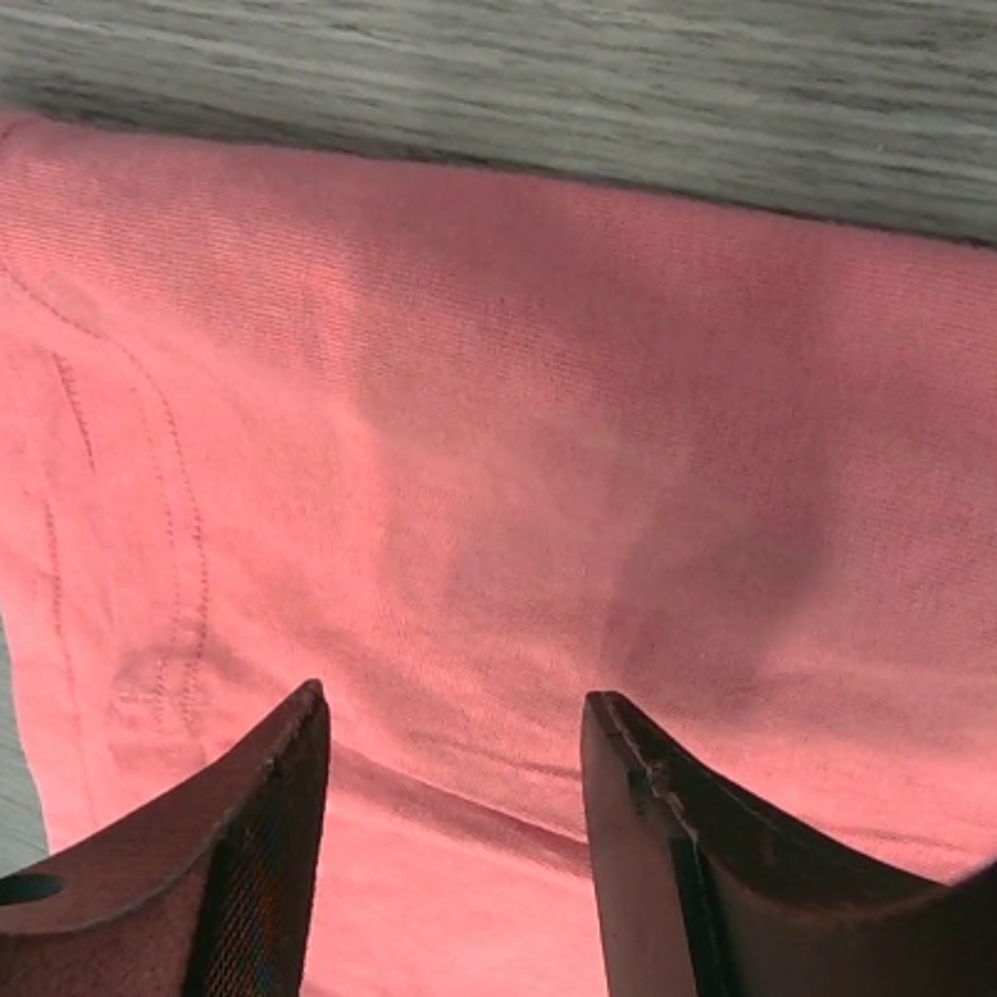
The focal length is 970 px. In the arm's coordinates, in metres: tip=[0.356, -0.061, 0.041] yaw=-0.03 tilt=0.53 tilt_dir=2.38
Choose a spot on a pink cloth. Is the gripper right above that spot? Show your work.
Pink cloth: pixel (467, 447)
Where the gripper would land: (516, 632)
Gap right in the picture ≈ -0.006 m
Gap up in the picture ≈ 0.035 m
Picture right, in the arm's axes = (cos(yaw), sin(yaw)) = (cos(-0.03), sin(-0.03)) = (1.000, -0.030)
Picture up, in the arm's axes = (-sin(yaw), cos(yaw)) = (0.030, 1.000)
Move = gap right × picture right + gap up × picture up = -0.006 × (1.000, -0.030) + 0.035 × (0.030, 1.000) = (-0.005, 0.035) m
Target = tip + move = (0.356, -0.061) + (-0.005, 0.035) = (0.351, -0.026) m
Length of the move = √((-0.005)² + 0.035²) = 0.035 m
Lined up (within 0.02 m)? 0.035 ≥ 0.02, so no
